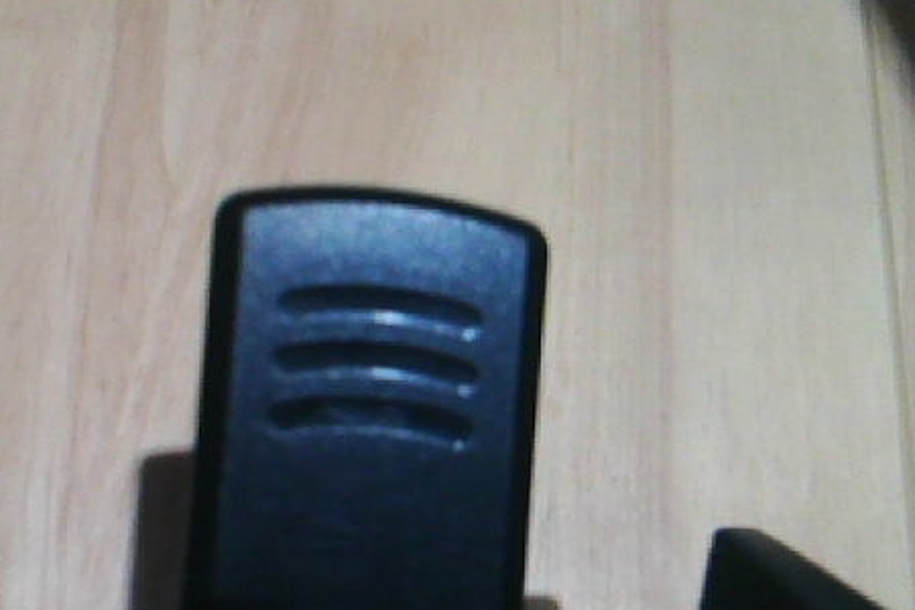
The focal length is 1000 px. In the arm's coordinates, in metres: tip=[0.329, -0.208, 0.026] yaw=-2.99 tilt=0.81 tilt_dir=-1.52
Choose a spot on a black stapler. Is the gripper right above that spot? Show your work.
Black stapler: at (367, 519)
Where the gripper would land: (350, 607)
Error right in the image ≈ -0.003 m
Error up in the image ≈ 0.000 m
Image right, in the arm's axes = (cos(yaw), sin(yaw)) = (cos(-2.99), sin(-2.99)) = (-0.989, -0.151)
Image up, in the arm's axes = (-sin(yaw), cos(yaw)) = (0.151, -0.989)
Move = error right * image right + error up * image up = -0.003 * (-0.989, -0.151) + 0.000 * (0.151, -0.989) = (0.003, 0.000) m
Goal = tip + move = (0.329, -0.208) + (0.003, 0.000) = (0.332, -0.208) m
Distance to move = sqrt(0.003^2 + 0.000^2) = 0.003 m
Lined up (within 0.02 m)? 0.003 < 0.02, so yes
